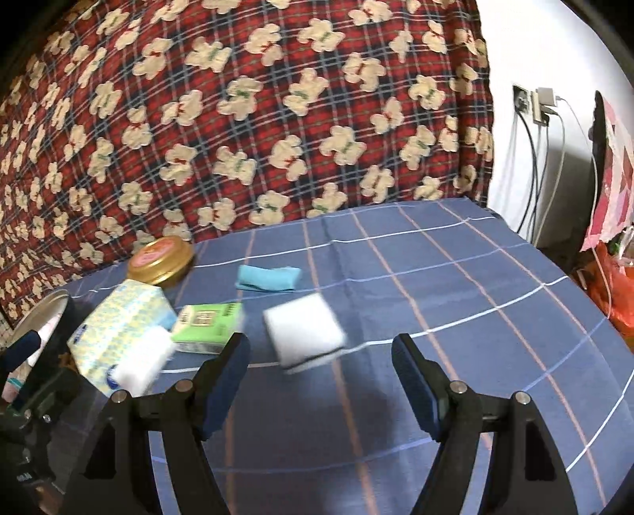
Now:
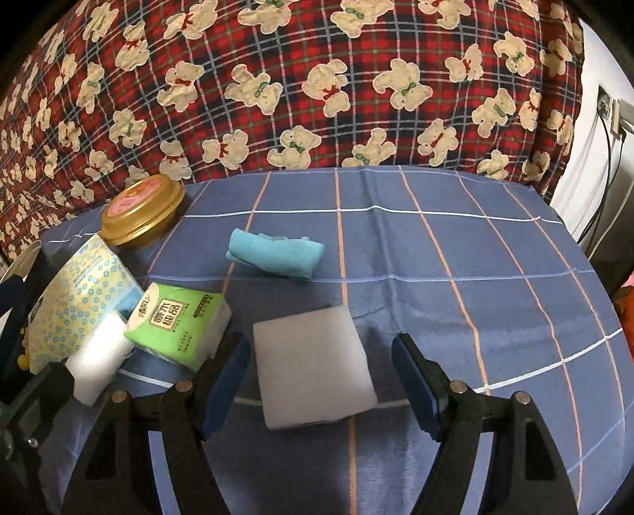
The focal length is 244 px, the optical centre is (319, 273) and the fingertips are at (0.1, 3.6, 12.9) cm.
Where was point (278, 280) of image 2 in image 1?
[273, 294]
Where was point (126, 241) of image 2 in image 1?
[154, 284]
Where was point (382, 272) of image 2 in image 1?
[341, 279]
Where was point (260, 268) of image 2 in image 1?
[261, 288]
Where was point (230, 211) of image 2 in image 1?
[229, 259]
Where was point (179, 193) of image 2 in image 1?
[189, 249]
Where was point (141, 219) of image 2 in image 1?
[163, 268]
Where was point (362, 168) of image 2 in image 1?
[323, 216]
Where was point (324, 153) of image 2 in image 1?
[292, 209]
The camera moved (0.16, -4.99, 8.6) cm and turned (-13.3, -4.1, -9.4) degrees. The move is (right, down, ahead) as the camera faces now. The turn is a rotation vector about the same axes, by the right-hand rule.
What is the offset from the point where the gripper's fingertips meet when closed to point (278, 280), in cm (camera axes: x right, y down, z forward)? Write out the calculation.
Same point in image 1: (273, 294)
Lens distortion: small
Corrected for the turn = (273, 294) rotated by (13.3, 4.1, 9.4) degrees = (292, 231)
Shift in y = 231 - 280 = -49 px
Pixels from centre = 231 - 273 = -42 px
Depth = (focal length * move down - pixels from centre * move ahead) / shift = (244 * (-4.99) - (-42) * 8.6) / (-49) = (-1217.56 - (-361.2)) / (-49) = -856.36 / (-49) = 17.5 cm
Right of the camera = (x - centre x) * depth / focal length = (278 - 319) * 17.5 / 244 = -2.9 cm
Down from the camera = (y - centre y) * depth / focal length = (280 - 273) * 17.5 / 244 = 0.5 cm
From the fingertips = (right, down, depth) - fingertips = (-2.9, 0.5, 17.5) - (0.1, 3.6, 12.9) = (-3.0, -3.1, 4.6) cm
Between the fingers? no
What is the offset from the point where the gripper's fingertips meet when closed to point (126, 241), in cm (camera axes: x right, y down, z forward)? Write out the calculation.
Same point in image 1: (154, 284)
Lens distortion: too large to triangulate
Depth ~ 18.6 cm
Right of the camera ~ -19.3 cm
Down from the camera ~ -3.2 cm
From the fingertips = (right, down, depth) - fingertips = (-19.3, -3.2, 18.6) - (0.1, 3.6, 12.9) = (-19.4, -6.8, 5.7) cm
Between the fingers? no
